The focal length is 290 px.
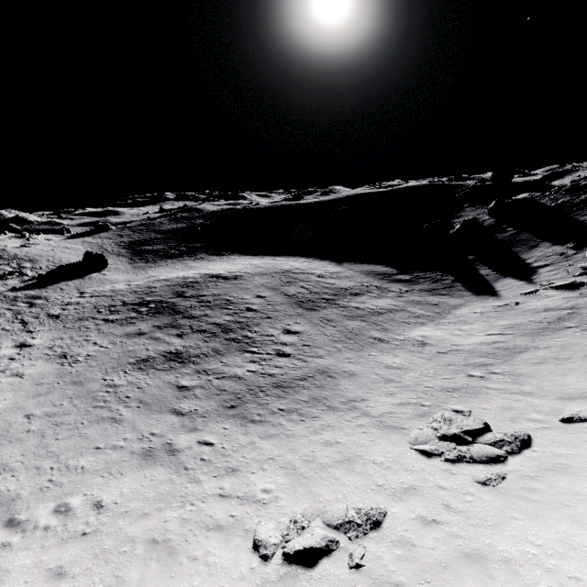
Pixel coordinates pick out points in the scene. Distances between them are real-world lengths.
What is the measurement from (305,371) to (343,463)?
721 centimetres

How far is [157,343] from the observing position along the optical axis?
21.2m

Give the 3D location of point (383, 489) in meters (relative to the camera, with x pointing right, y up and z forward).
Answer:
(2.68, -5.81, 8.71)

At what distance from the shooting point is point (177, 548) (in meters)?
7.55

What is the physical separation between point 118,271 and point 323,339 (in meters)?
35.4

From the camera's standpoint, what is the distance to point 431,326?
21.6 meters

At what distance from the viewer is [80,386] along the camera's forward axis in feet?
53.9

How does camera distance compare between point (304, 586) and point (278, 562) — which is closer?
point (304, 586)

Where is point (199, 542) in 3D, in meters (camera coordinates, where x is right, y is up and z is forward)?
(-2.45, -6.49, 7.65)

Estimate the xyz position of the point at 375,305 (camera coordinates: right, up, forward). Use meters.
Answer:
(7.22, -1.09, 25.83)

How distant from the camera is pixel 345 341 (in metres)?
20.2

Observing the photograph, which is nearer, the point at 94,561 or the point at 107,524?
the point at 94,561

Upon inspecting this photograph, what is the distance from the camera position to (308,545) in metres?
7.09

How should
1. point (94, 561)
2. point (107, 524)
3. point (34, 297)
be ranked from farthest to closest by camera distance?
point (34, 297) > point (107, 524) > point (94, 561)

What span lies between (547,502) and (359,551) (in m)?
4.80

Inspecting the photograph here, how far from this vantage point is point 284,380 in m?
16.3

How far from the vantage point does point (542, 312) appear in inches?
752

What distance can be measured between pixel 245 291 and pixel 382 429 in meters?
21.2

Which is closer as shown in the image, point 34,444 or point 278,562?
point 278,562

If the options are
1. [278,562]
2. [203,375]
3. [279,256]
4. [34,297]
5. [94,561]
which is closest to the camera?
[278,562]

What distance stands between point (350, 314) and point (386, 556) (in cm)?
1824

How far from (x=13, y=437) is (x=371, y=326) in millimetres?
20626

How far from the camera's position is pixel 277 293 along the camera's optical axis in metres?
29.1
